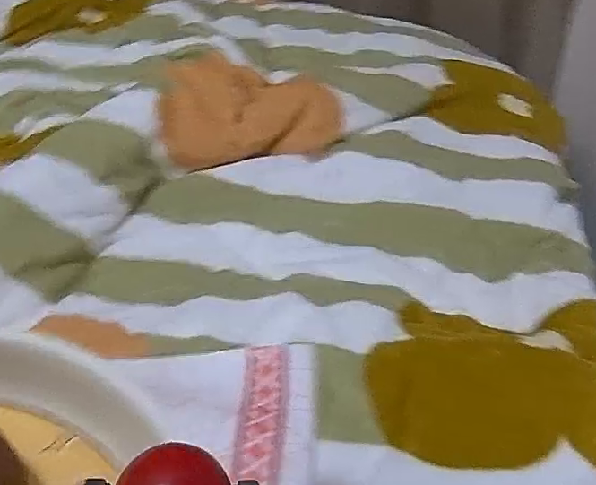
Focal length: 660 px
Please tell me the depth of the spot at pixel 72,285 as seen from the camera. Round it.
approximately 57 centimeters
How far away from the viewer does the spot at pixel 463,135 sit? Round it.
approximately 81 centimeters
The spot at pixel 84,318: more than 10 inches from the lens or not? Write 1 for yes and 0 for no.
1
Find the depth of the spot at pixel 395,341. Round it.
approximately 48 centimeters
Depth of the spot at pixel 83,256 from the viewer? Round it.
approximately 60 centimeters
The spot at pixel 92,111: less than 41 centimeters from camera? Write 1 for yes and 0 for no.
0
